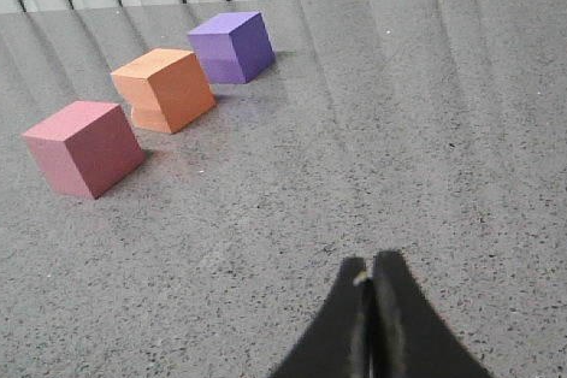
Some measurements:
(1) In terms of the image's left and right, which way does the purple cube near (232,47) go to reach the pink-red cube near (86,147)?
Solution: left
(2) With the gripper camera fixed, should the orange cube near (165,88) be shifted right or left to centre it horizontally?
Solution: right
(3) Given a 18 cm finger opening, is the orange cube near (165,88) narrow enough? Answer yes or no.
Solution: yes
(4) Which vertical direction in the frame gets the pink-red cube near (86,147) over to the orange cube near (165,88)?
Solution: up
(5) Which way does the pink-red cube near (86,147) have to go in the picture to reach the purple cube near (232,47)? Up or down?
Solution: up
